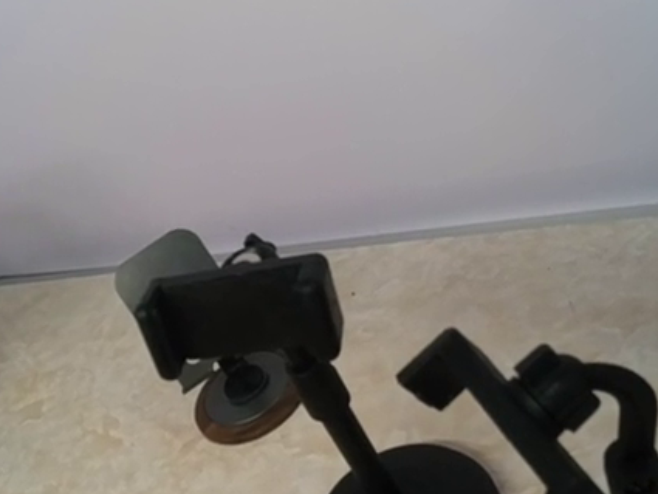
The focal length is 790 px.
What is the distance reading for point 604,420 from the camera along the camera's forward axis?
0.443m

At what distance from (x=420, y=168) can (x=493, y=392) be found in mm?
443

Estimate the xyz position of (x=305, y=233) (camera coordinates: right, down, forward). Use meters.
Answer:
(-0.022, -0.013, 0.749)

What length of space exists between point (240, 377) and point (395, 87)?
251 millimetres

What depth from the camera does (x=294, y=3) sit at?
58.7cm

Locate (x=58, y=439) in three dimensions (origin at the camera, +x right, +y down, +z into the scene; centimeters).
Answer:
(-23.2, 16.4, 64.3)

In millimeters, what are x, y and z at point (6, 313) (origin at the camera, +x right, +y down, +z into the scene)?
(-374, 76, 873)

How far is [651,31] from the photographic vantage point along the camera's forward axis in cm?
50.5

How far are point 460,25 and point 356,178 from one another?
17.8cm

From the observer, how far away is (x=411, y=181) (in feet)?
2.182

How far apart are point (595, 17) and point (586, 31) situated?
0.042 ft

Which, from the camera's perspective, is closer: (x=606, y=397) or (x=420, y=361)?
(x=420, y=361)

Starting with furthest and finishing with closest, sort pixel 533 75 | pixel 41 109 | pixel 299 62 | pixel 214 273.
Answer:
pixel 41 109, pixel 299 62, pixel 533 75, pixel 214 273

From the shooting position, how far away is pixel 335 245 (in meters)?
0.724

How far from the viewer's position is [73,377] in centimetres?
70.9

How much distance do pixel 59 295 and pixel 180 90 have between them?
30.7 centimetres

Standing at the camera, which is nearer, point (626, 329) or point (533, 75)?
point (626, 329)

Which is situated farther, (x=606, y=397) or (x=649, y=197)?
(x=649, y=197)

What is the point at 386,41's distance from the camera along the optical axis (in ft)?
1.912

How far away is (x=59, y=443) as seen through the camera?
637 mm

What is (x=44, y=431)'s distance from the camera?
0.661 meters

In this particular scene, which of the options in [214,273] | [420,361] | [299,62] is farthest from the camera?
[299,62]

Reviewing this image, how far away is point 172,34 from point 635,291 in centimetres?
41.6
